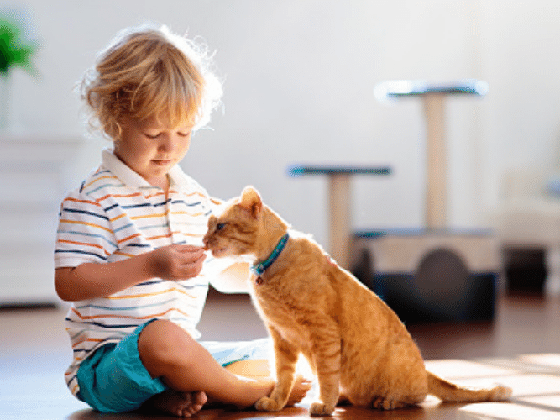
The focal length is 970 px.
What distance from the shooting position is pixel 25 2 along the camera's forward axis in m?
5.00

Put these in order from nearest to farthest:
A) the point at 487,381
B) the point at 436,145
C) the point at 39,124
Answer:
the point at 487,381 < the point at 436,145 < the point at 39,124

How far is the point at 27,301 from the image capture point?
4439 mm

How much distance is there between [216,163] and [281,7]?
96cm

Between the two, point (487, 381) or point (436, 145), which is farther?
point (436, 145)

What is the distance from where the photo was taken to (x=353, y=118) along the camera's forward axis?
18.1 feet

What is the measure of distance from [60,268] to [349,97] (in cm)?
396

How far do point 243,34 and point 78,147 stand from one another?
1.28m

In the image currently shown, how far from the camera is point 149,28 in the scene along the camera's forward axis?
1842 millimetres

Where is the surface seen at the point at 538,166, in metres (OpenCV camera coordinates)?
(1.48, -0.25, 5.55)

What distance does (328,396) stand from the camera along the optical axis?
5.63 feet

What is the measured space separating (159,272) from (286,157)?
3783mm

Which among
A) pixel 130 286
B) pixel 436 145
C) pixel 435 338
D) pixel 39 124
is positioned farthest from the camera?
pixel 39 124

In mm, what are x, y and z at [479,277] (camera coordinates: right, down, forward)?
(760, 257, 3689)

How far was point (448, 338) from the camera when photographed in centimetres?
311

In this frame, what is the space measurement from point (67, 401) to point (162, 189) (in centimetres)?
51

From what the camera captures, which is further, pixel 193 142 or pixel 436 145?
pixel 193 142

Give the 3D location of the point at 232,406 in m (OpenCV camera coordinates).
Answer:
(-0.09, 0.37, 1.84)

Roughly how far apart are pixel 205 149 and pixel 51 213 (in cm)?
104

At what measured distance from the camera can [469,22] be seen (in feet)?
18.5

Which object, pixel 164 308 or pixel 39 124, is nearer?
pixel 164 308

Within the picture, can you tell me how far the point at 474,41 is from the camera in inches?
223

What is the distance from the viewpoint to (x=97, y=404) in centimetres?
180
